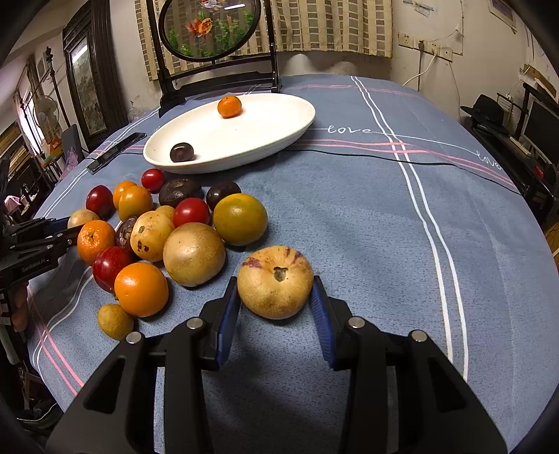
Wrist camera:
Exchanging the pale round fruit at (274, 279) with the tan fruit at (152, 229), does the pale round fruit at (274, 279) travel toward the image's right or left side? left
From the camera's perspective, is 'to the right of the pale round fruit at (274, 279)' a wrong description of where the tan fruit at (152, 229) is? yes
